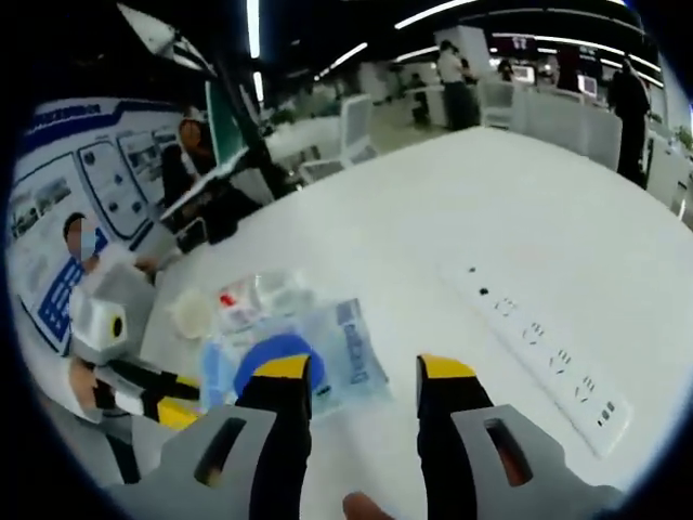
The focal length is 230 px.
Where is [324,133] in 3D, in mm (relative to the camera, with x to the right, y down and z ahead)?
(-321, -1096, 1883)

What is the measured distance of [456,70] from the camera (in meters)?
2.251

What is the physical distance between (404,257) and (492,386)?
0.614 feet

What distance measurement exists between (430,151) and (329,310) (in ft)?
1.717

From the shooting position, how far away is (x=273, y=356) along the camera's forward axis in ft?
0.681

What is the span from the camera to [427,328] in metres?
0.205

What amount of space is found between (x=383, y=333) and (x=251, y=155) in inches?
25.09

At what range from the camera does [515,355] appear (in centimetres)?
15.3

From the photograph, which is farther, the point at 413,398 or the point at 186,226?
the point at 186,226

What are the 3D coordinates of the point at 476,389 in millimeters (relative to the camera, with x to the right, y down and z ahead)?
(46, 53, 70)

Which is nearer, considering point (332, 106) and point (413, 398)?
point (413, 398)

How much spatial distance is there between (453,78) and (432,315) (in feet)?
11.672

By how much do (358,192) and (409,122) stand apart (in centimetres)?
440.2

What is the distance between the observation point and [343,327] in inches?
8.00

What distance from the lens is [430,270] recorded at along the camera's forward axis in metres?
0.260

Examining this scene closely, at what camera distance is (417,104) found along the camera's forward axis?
3.513 m

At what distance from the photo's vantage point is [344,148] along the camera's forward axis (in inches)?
49.18

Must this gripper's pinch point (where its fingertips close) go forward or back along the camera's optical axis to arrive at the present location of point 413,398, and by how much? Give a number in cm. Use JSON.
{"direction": "forward", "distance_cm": 3.1}

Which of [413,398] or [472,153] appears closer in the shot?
[413,398]

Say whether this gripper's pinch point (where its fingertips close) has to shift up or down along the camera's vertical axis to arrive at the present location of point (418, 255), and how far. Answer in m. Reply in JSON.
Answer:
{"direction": "up", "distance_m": 0.054}

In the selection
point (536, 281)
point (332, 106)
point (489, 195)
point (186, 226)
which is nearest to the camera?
point (536, 281)

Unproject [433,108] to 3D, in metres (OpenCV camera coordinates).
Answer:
(1.266, -2.472, 3.212)

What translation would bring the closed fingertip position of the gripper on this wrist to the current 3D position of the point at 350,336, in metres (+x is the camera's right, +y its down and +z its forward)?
(-0.019, 0.017, 0.065)

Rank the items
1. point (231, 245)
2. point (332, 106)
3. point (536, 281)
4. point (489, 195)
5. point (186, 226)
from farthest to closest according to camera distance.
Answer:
point (332, 106)
point (186, 226)
point (231, 245)
point (489, 195)
point (536, 281)

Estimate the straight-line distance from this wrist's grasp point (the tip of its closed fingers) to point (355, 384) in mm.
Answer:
59

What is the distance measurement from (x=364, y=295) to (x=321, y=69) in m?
4.889

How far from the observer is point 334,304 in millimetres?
230
